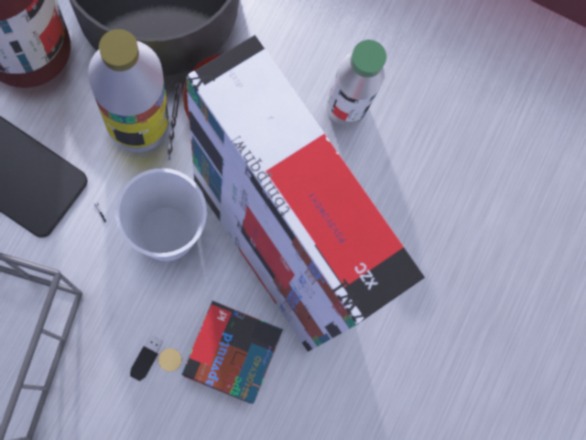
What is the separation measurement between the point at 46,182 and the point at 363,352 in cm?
34.3

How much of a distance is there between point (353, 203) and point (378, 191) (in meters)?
0.317

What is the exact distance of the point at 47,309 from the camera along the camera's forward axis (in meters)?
0.724

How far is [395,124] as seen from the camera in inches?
36.16

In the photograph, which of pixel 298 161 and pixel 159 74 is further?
pixel 159 74

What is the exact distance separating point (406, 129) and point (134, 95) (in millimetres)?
298

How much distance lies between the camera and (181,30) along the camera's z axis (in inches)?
35.98

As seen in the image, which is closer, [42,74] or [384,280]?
[384,280]

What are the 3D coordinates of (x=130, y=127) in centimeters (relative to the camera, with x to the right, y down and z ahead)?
(-14.5, -8.2, 81.2)

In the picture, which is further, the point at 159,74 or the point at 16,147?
the point at 16,147

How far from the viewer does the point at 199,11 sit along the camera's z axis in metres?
0.920

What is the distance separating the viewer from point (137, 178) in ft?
2.575

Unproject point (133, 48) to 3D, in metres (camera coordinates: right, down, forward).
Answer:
(-0.124, -0.134, 0.710)

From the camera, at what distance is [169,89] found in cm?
90.5

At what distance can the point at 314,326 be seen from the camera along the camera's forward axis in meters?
0.735

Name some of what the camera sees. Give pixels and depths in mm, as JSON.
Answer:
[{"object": "bottle", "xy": [129, 92], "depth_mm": 745}]

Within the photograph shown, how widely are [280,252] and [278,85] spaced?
0.435 ft

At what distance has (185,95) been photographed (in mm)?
850
